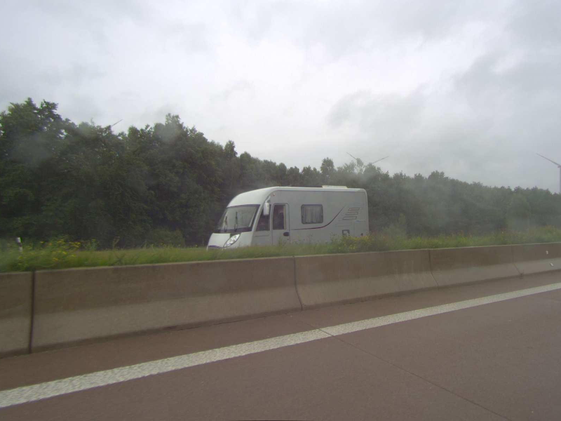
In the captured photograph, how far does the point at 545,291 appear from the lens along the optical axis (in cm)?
705

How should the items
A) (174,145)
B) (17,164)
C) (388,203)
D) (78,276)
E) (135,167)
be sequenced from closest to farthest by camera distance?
1. (78,276)
2. (388,203)
3. (17,164)
4. (135,167)
5. (174,145)

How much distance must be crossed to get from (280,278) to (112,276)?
241 centimetres

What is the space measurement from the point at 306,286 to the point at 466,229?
8.29m

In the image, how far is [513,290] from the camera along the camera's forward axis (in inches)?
278

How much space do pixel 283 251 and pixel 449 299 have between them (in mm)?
3174

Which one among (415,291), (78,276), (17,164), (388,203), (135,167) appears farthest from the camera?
(135,167)

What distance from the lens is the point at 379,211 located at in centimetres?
1323

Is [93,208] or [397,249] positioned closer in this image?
[397,249]

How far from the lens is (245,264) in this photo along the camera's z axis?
5209 mm

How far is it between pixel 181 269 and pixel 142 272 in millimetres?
494

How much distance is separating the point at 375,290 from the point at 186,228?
46563mm

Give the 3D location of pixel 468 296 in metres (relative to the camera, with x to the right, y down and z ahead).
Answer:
(3.46, 1.53, 6.41)

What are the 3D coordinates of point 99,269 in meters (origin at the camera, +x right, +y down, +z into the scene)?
(-2.19, 0.69, 4.10)

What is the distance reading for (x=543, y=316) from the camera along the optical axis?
5.35 m

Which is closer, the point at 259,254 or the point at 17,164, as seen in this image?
the point at 259,254

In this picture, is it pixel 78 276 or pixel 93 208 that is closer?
pixel 78 276

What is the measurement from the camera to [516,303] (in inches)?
235

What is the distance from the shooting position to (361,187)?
43.2 feet

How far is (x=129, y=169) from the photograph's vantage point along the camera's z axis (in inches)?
1588

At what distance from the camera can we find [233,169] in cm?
6770

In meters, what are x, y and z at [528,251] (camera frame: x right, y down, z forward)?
(7.01, 1.12, 9.92)

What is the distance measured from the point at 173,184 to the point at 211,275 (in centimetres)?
4544
